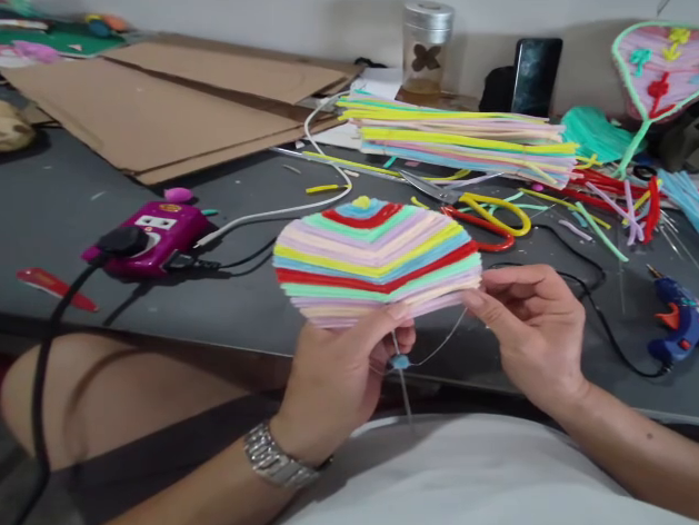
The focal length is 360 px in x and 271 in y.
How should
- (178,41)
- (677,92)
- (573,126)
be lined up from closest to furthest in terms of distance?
(677,92) < (573,126) < (178,41)

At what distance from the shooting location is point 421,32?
18.07 inches

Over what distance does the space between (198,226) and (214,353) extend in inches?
7.01

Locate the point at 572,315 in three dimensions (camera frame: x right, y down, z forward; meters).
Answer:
(0.154, 0.050, 0.227)

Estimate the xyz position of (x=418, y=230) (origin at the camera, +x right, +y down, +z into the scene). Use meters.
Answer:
(0.048, -0.028, 0.245)

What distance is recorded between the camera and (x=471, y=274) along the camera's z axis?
250 mm

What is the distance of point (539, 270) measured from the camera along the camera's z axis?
23.7cm

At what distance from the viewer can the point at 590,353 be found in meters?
0.319

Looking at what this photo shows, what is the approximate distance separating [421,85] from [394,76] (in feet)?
0.217

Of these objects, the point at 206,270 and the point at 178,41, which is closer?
the point at 206,270

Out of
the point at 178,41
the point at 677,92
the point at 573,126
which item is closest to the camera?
the point at 677,92

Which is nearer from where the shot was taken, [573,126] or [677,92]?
[677,92]

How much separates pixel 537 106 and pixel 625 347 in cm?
50.1

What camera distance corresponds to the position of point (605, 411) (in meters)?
0.228

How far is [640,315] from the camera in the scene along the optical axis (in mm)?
333

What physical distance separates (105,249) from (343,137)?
12.83 inches

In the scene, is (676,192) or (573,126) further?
(573,126)

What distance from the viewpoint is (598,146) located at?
46.4cm

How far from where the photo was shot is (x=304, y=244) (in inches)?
10.53

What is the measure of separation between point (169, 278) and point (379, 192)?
9.93 inches

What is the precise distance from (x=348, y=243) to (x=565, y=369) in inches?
7.32

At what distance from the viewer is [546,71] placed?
1.559 ft

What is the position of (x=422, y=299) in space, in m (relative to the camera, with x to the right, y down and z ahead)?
(0.053, 0.036, 0.262)
